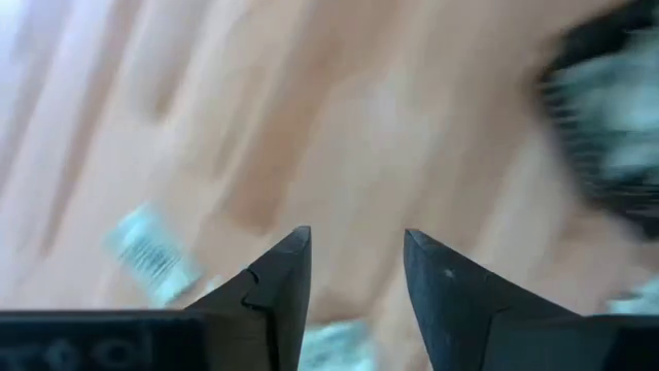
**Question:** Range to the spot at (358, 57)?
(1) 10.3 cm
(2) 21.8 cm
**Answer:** 2

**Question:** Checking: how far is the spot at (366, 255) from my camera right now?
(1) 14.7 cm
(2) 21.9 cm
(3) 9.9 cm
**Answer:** 2

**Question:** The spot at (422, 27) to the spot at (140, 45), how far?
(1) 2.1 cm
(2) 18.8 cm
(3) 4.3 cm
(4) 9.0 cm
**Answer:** 2

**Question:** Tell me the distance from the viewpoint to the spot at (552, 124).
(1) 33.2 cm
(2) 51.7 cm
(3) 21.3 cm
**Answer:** 3

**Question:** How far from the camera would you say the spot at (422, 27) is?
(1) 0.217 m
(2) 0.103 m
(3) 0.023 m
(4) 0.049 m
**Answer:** 1

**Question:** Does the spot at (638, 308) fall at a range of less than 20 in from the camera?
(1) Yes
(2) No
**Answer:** 1

